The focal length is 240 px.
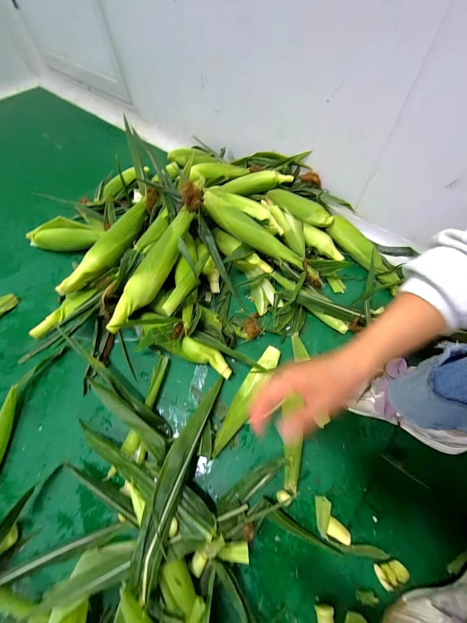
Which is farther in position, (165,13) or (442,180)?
(165,13)

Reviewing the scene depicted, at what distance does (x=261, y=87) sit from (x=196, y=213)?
1.087ft

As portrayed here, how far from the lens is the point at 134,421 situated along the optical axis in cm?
40.4

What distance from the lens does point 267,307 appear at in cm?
53.8

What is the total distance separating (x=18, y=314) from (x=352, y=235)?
2.722 feet

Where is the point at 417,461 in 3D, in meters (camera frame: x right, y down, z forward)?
(0.306, 0.250, 0.399)

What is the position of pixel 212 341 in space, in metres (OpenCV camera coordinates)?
(-0.040, 0.057, 0.460)

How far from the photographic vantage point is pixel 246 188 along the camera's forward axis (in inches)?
25.78

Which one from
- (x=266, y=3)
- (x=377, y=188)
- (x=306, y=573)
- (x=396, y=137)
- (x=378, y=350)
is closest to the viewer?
(x=378, y=350)

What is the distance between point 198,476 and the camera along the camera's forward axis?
40.6cm

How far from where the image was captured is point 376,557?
1.111 ft

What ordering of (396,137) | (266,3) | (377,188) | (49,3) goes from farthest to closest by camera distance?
1. (49,3)
2. (377,188)
3. (396,137)
4. (266,3)

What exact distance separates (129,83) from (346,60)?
0.823 m

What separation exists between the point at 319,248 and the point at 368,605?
2.014 feet

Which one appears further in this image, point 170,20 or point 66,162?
point 66,162

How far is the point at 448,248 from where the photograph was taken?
260mm

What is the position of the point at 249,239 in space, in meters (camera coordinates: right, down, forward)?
(0.037, -0.171, 0.572)

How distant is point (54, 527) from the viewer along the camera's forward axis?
372 mm

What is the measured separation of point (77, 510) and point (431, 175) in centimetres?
93.1

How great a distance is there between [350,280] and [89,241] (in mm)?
650

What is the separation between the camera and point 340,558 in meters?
0.347

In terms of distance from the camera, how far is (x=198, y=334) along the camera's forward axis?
46.7 cm
